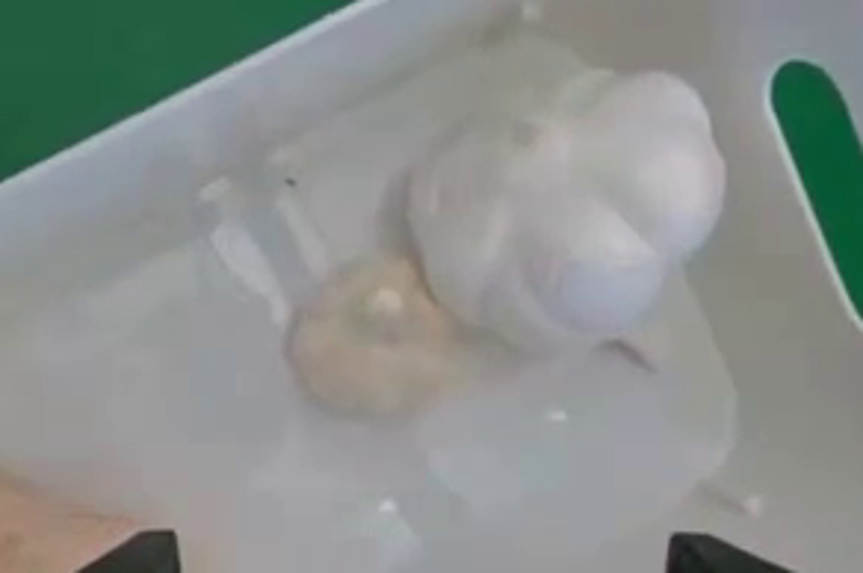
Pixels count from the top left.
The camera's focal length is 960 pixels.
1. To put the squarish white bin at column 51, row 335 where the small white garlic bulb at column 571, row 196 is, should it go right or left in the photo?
Right
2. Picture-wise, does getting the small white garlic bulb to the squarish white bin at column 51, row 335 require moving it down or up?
Down
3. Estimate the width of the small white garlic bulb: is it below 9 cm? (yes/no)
Yes
